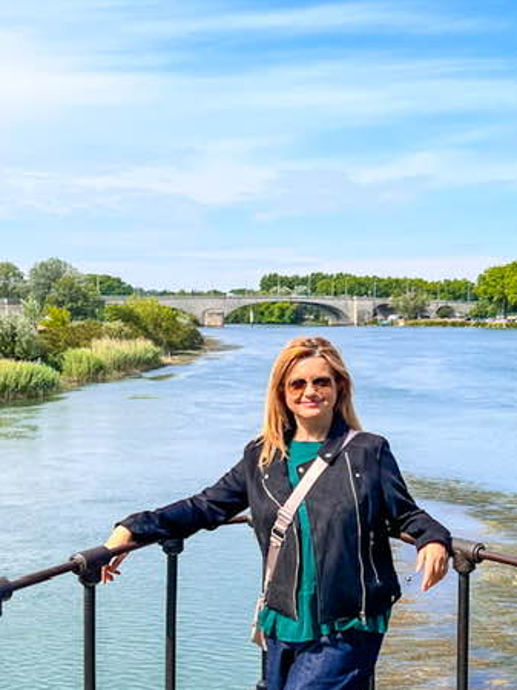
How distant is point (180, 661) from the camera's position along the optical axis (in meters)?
9.83

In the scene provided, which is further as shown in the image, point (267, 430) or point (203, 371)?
point (203, 371)

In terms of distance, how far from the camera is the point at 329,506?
133 inches

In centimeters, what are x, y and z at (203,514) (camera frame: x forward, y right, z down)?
(373, -18, 55)

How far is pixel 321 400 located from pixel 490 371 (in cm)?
5516

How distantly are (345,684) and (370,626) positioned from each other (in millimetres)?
187

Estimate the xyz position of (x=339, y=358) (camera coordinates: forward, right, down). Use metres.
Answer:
(3.71, 0.26, 0.04)

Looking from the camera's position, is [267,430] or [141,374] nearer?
[267,430]

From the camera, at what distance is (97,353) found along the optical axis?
50209mm

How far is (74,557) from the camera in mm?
3324

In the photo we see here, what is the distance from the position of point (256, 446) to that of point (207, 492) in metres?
0.22

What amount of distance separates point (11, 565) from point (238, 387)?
32378 mm

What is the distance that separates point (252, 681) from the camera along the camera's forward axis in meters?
9.32

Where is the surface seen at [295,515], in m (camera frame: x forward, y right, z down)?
(3.41, 0.11, 0.51)

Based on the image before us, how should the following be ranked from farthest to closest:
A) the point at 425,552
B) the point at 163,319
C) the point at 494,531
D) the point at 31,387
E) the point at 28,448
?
the point at 163,319
the point at 31,387
the point at 28,448
the point at 494,531
the point at 425,552

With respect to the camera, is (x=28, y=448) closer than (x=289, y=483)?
No

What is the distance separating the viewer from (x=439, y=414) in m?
33.6

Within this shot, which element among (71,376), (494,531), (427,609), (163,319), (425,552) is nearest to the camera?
(425,552)

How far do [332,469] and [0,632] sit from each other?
28.6ft

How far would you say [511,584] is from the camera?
41.9 ft

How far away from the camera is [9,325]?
44.3m

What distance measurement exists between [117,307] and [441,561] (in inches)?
2747

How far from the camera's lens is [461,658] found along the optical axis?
11.2 feet
